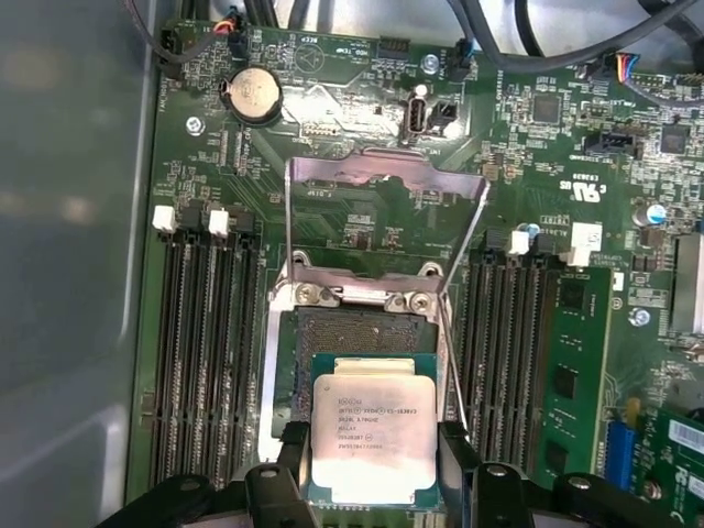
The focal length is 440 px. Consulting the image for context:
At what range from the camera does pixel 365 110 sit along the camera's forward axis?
0.182 m

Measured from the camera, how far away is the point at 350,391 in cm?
15.4

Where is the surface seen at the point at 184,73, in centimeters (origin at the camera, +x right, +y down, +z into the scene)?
(-6.8, -8.0, 17.8)

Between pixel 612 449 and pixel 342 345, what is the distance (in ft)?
0.407

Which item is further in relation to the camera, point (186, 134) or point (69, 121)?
point (186, 134)

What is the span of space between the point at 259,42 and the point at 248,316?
0.371 ft

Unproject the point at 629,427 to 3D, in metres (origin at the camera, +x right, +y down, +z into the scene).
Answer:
(0.116, 0.066, 0.179)

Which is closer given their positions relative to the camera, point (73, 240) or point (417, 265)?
point (73, 240)

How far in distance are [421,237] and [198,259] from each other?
0.092 meters

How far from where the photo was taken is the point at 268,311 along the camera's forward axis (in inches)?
7.02

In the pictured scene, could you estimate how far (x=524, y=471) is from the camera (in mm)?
183

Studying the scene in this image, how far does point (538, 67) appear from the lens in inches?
6.94

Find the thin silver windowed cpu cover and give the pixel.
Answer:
(369, 165)

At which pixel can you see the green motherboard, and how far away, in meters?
(363, 66), 0.182 meters

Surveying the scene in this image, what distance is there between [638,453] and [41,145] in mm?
232

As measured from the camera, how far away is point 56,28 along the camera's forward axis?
0.382 feet

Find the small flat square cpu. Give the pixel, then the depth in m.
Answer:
(376, 432), 0.151 m

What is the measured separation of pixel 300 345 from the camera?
17.7 cm

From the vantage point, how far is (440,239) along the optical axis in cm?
18.4
